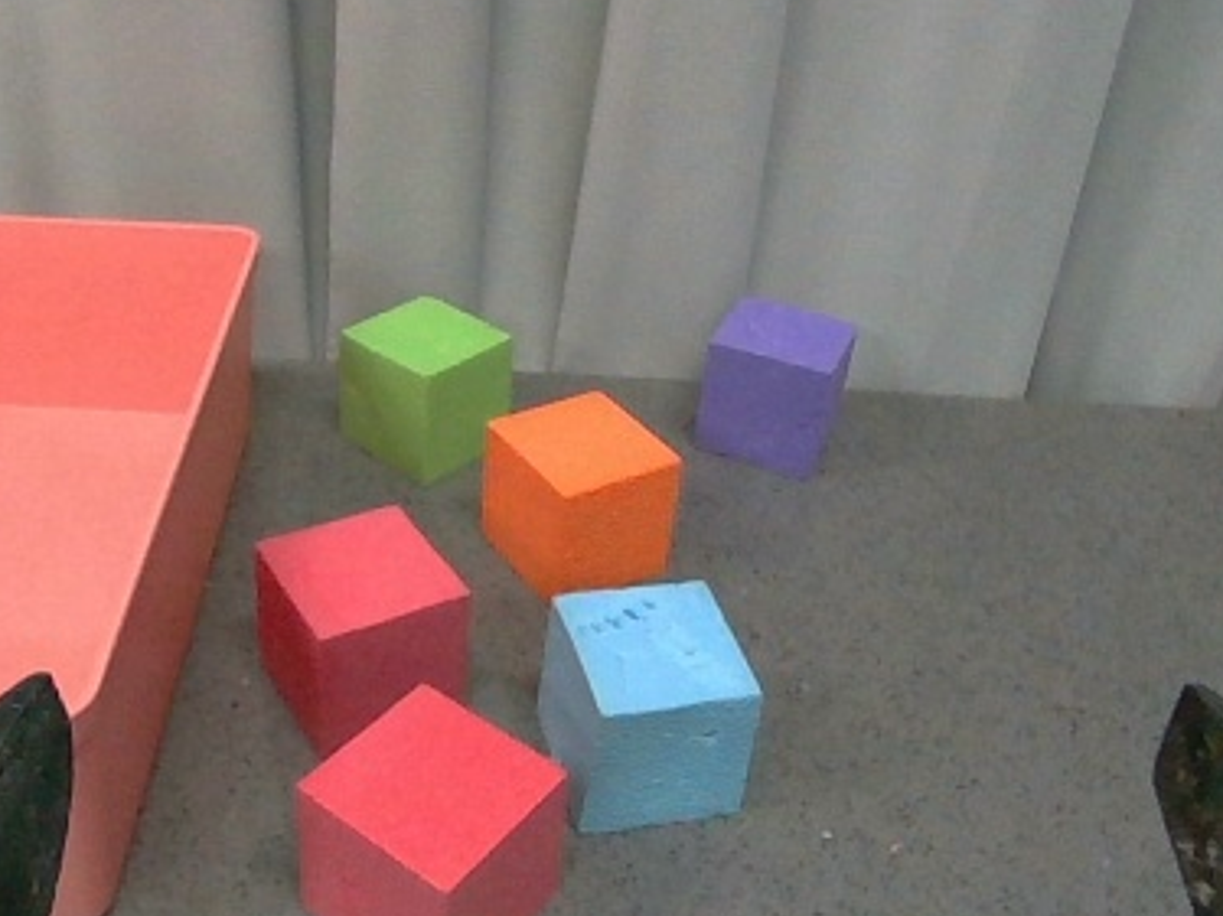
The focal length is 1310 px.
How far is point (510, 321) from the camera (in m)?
0.72
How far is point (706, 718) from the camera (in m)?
0.43
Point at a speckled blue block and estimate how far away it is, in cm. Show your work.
Position in the image: (650, 705)
Opposite edges: (635, 588), (667, 823)
Span in pixels = sqrt((667 - 635)**2 + (823 - 588)**2) = 237 px
True span ~ 8.2 cm
Depth = focal length * true span / span in pixels = 1310 * 8.2 / 237 = 45.3 cm
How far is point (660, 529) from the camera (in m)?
0.56
